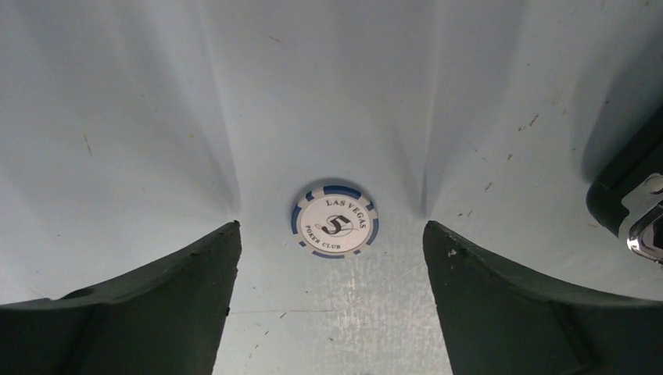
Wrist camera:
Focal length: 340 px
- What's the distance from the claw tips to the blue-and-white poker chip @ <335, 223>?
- My estimate: 0.7 centimetres.
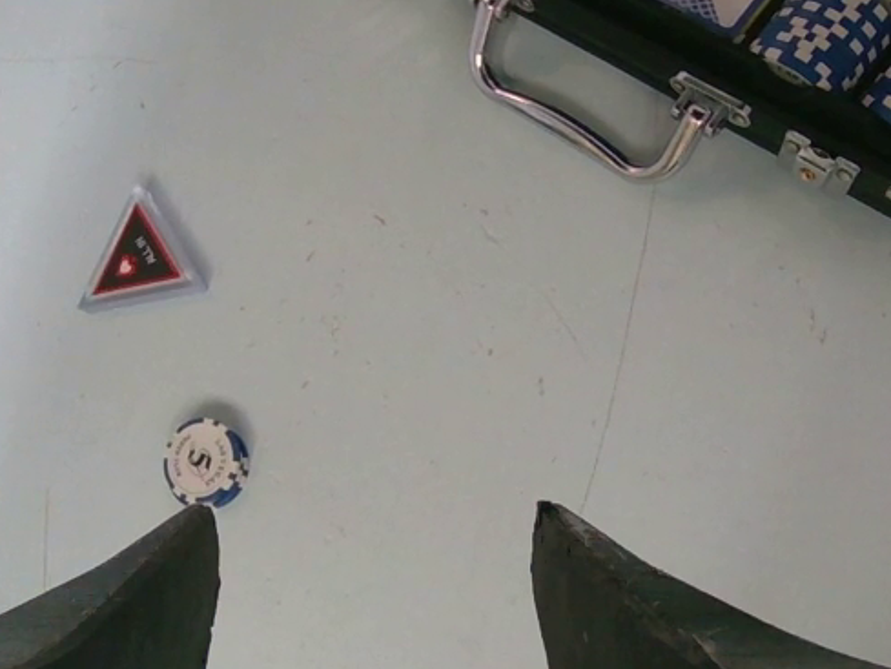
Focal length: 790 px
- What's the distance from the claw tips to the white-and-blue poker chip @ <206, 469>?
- My estimate: 23.0 centimetres.
